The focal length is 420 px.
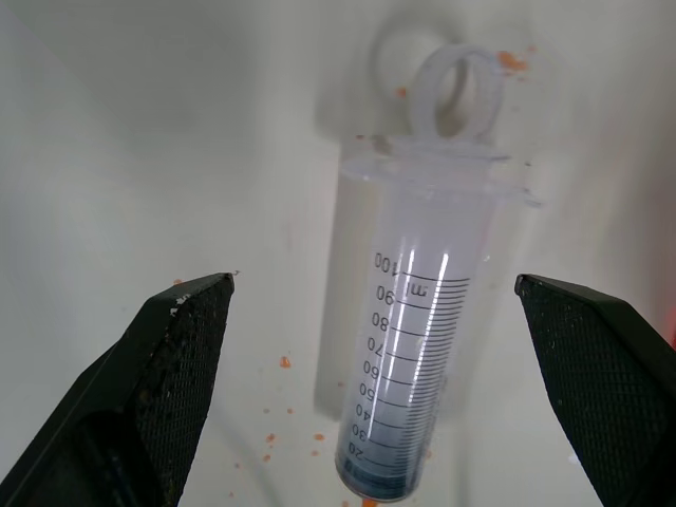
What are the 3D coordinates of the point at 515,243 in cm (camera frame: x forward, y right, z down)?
(14.5, 6.2, -0.5)

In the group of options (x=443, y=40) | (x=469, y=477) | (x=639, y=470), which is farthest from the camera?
(x=469, y=477)

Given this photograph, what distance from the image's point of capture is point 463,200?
11.3 cm

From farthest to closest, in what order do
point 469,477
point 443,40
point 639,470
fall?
point 469,477 > point 443,40 > point 639,470

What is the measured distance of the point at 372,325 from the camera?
0.429 feet

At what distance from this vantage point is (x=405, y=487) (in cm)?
15.0

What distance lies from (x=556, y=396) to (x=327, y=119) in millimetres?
97

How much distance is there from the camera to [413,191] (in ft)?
0.373

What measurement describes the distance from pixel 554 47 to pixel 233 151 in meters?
0.101

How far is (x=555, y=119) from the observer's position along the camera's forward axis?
5.01 inches

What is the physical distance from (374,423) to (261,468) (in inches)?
3.39

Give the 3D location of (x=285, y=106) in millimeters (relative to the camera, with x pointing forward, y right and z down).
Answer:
(129, -16, -47)

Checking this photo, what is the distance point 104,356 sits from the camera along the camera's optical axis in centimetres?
6.5

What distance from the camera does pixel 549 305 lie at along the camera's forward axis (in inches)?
3.52

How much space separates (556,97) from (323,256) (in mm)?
89

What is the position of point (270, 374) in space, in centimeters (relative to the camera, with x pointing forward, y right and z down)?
(17.4, -2.7, 4.8)

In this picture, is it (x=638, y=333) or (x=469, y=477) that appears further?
(x=469, y=477)

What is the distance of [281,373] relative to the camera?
17.4cm

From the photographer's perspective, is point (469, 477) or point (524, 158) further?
point (469, 477)

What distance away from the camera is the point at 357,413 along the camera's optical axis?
0.145 metres

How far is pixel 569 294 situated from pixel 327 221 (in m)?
0.082

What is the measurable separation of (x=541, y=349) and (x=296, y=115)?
95 millimetres
